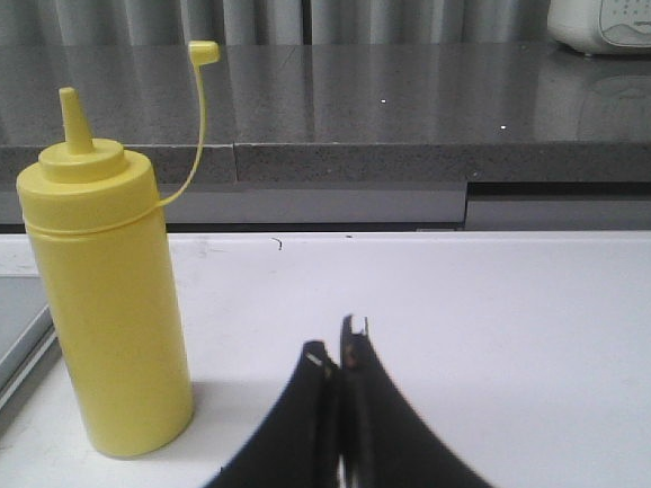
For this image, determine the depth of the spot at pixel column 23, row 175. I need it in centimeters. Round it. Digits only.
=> 27
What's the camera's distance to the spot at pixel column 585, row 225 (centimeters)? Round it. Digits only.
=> 56
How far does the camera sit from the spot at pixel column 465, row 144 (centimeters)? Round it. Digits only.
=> 52
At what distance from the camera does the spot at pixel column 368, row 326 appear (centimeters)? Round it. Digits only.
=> 43
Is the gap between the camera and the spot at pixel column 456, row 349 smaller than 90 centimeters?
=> yes
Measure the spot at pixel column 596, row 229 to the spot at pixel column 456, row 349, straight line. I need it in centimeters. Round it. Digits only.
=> 25
